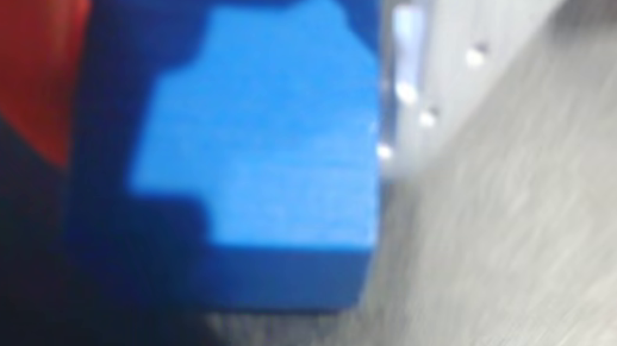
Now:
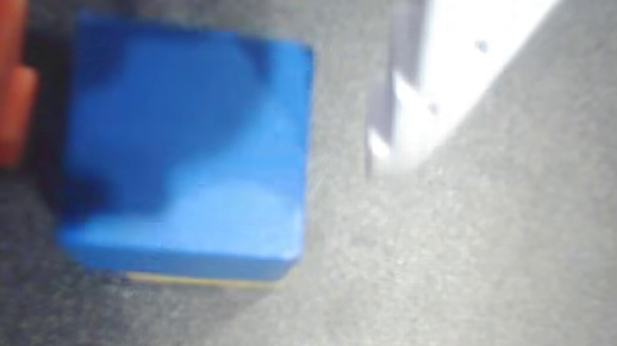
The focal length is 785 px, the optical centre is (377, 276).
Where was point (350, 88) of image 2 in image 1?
out of view
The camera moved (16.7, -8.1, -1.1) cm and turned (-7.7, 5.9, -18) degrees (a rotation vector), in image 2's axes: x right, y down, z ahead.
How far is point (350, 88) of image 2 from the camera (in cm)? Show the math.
In image 1: out of view, so can't triangulate
Estimated depth ≈ 16.6 cm
